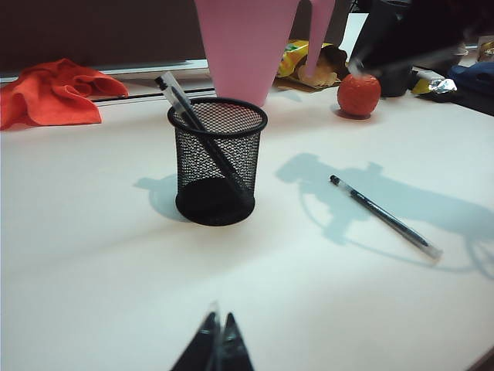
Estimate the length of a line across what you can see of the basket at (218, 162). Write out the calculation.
Physical size ≈ 12.6 cm
Opposite edges: (217, 97), (217, 225)
Size in the image = 225 − 97 = 128 px
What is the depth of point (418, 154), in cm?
50.9
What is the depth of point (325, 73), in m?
0.743
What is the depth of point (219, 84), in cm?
58.1
